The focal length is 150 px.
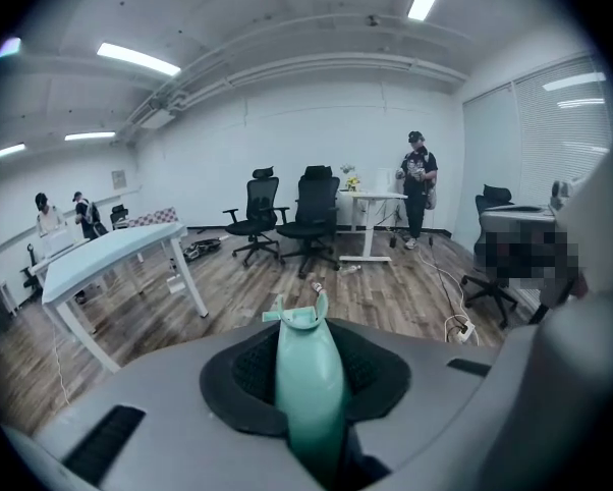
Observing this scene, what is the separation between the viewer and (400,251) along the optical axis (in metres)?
1.834

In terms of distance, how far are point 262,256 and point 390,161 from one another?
7.923 feet

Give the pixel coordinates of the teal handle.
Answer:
(308, 376)

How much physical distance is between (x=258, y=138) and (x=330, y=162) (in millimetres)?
1348

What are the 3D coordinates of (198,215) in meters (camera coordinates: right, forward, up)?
(-2.548, 3.113, 0.704)

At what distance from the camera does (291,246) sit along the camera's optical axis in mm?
2155

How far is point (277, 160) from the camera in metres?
2.409

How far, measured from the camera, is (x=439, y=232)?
233.0 centimetres

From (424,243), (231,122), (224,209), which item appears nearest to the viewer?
(424,243)

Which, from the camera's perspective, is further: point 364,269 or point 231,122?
point 231,122

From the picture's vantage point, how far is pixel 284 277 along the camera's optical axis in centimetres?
147.1

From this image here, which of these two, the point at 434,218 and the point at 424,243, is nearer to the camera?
the point at 424,243

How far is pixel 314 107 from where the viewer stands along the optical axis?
6.424 feet

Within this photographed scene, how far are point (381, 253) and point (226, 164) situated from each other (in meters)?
3.082

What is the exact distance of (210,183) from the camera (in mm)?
2763

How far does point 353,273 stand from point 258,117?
2910 millimetres

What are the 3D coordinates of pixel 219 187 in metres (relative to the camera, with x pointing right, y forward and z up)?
(-1.779, 2.769, 1.181)

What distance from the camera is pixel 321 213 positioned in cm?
168.5
